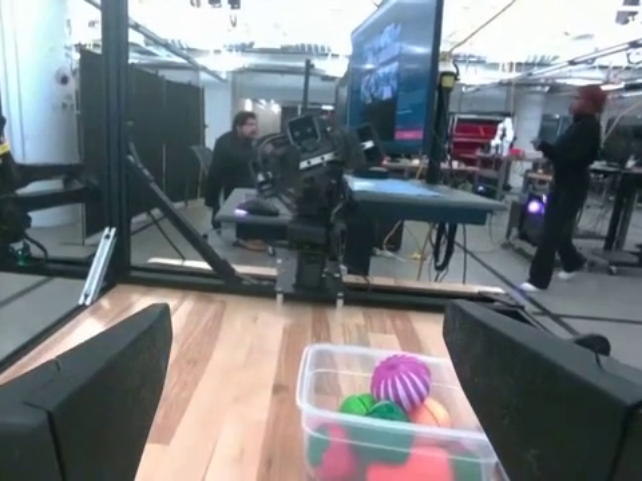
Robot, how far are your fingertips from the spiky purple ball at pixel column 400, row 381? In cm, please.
It measures 32 cm.
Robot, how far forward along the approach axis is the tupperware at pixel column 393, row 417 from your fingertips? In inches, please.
Approximately 7 in.
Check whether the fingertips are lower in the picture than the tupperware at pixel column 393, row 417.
No.
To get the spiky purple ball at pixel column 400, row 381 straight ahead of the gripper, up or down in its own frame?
It's down in the gripper's frame.
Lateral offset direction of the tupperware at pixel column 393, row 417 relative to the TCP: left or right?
Hmm, right.
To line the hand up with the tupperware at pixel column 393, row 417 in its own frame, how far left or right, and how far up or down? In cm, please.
It's 9 cm to the right and 20 cm down.
